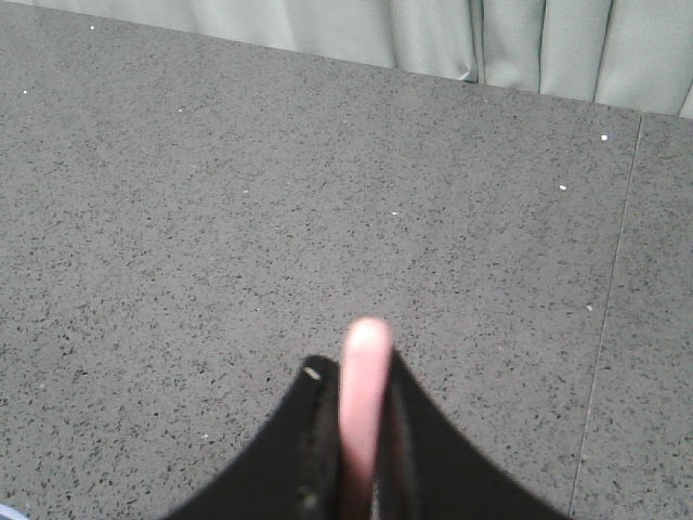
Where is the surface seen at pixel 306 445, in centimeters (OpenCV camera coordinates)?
(-0.5, 2.9, 7.8)

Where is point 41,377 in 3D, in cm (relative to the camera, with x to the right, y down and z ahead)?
(-18.5, 8.0, 33.1)

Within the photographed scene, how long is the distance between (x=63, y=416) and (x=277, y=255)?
0.544 ft

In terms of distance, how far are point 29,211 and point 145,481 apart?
0.867ft

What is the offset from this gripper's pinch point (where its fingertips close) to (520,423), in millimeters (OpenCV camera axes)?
(94, 64, 177)

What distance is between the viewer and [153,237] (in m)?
0.41

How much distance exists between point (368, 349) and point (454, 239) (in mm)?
308

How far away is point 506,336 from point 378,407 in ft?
0.84

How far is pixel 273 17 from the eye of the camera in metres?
0.58

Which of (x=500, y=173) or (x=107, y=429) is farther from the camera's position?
(x=500, y=173)

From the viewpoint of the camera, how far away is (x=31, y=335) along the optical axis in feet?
1.16

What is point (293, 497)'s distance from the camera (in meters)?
0.07

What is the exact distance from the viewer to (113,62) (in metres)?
0.60

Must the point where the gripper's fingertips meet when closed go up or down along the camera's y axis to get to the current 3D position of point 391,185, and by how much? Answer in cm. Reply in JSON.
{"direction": "up", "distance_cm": 8.2}

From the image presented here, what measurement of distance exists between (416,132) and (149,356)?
11.48 inches

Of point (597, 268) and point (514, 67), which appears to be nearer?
point (597, 268)

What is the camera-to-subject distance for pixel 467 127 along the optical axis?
48.0 cm

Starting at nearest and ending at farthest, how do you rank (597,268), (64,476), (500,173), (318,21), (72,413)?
(64,476), (72,413), (597,268), (500,173), (318,21)

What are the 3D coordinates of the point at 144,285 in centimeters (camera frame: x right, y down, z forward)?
(-14.0, 2.7, 37.7)

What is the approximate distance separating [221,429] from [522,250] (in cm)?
23.2

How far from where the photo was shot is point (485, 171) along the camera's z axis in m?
0.44

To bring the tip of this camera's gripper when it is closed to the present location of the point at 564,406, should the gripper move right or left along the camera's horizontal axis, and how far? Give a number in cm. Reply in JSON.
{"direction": "right", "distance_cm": 12.0}

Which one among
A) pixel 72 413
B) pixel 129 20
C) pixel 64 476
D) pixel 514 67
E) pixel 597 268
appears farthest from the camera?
pixel 129 20

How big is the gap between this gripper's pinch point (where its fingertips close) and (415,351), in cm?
21.8

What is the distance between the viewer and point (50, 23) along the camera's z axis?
684mm

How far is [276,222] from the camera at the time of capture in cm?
41.3

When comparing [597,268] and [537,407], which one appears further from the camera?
[597,268]
